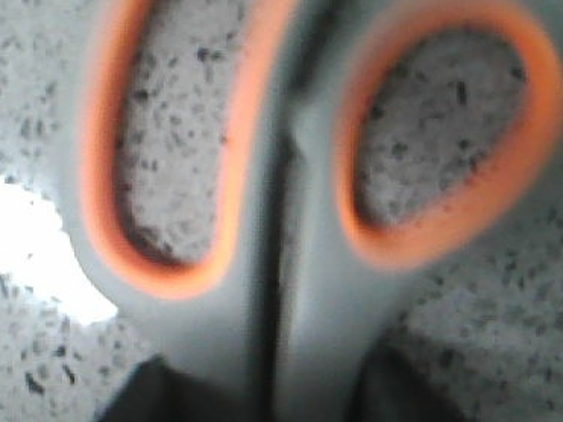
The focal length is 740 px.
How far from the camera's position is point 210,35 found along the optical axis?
4.69 inches

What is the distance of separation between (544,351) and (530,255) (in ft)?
0.054

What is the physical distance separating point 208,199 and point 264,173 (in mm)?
12

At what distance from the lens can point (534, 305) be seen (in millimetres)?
125

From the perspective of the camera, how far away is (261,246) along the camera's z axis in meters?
0.112

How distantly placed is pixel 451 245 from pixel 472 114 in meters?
0.023

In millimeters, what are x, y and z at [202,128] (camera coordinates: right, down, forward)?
(-13, -13, 120)

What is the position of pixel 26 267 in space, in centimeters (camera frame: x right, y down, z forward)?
(-4.2, 0.9, 12.2)

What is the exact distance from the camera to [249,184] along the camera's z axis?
4.50 inches

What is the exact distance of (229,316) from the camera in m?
0.111

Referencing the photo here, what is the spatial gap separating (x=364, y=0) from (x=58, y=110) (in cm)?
5.2

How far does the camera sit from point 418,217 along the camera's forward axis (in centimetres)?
12.1

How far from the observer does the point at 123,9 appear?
0.117 metres

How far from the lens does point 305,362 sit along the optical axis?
0.112 m

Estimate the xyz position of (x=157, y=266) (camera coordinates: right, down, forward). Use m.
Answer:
(-0.020, 0.009, 0.119)

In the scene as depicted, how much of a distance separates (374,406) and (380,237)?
1.15 inches

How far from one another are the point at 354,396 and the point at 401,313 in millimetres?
17

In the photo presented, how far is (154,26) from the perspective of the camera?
11.9 cm
